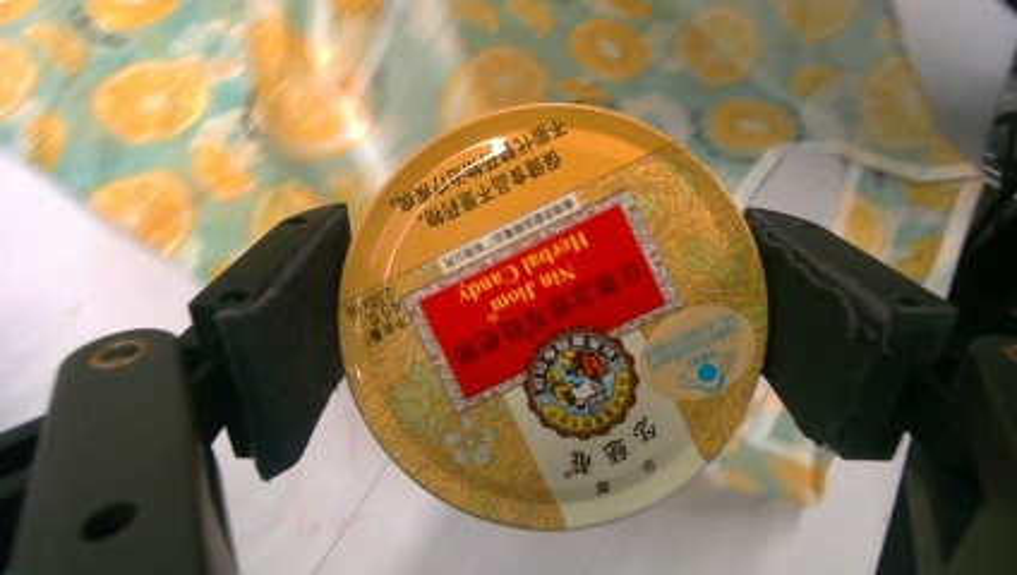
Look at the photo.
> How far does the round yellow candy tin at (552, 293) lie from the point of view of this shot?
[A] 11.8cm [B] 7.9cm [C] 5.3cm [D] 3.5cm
[B]
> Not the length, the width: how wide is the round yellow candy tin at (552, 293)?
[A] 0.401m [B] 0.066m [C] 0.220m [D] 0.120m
[B]
